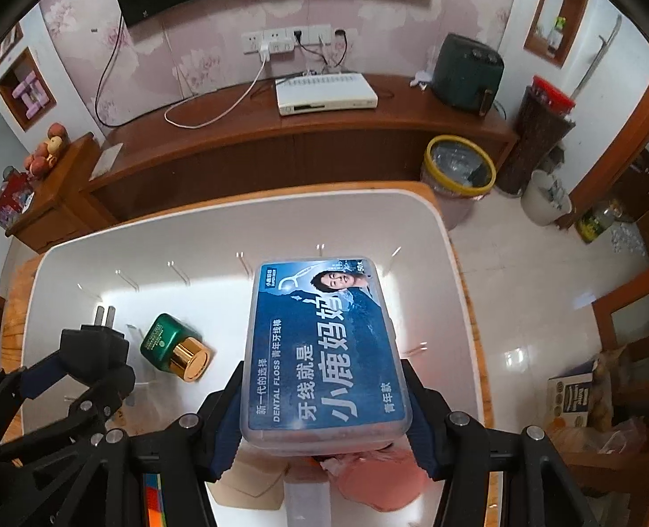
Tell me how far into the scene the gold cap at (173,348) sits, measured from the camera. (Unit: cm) 15.9cm
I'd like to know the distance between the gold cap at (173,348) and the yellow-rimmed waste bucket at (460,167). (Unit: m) 0.945m
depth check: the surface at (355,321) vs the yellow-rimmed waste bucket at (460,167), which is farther the yellow-rimmed waste bucket at (460,167)
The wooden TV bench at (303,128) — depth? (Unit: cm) 76.5cm
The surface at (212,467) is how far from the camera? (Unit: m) 0.055m
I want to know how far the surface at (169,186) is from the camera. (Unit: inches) 35.0in
